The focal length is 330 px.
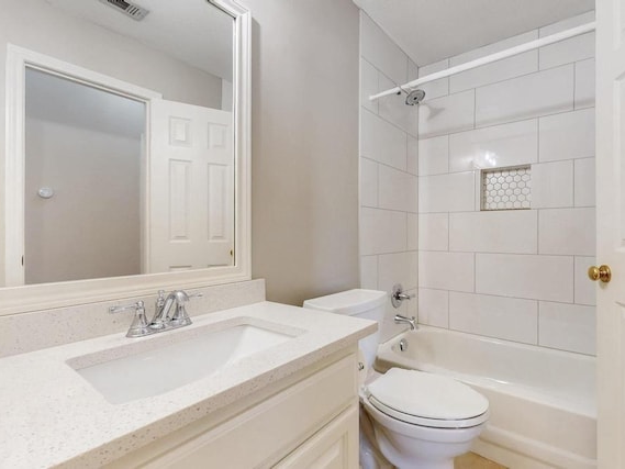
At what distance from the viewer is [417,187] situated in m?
2.43

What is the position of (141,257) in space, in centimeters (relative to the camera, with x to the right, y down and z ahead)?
(-51, 7, 97)

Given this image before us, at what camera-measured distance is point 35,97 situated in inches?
30.7

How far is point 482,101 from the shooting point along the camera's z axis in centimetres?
217

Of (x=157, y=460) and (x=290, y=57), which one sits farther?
(x=290, y=57)

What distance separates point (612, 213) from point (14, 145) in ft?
5.45

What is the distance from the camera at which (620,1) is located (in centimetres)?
104

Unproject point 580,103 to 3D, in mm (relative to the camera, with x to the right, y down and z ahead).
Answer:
(1493, -729, 1879)

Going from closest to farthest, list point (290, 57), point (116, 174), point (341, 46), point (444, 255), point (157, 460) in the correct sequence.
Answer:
point (157, 460)
point (116, 174)
point (290, 57)
point (341, 46)
point (444, 255)

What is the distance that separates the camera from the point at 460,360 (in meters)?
2.16

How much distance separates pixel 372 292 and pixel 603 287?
815mm

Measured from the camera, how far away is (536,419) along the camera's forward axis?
1.42 metres

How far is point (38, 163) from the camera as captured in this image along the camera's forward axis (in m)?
0.78

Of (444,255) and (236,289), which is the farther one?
(444,255)

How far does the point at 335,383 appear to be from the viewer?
83 cm

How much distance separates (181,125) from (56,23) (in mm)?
385

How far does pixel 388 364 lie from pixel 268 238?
1.01 metres

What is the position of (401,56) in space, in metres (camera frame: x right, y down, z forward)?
(0.59, -1.18, 2.21)

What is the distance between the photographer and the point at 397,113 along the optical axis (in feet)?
7.04

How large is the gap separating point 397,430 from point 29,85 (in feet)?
4.87

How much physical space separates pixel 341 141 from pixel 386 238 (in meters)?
0.68

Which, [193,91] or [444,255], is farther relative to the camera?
[444,255]

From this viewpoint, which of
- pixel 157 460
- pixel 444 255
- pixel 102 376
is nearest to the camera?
pixel 157 460
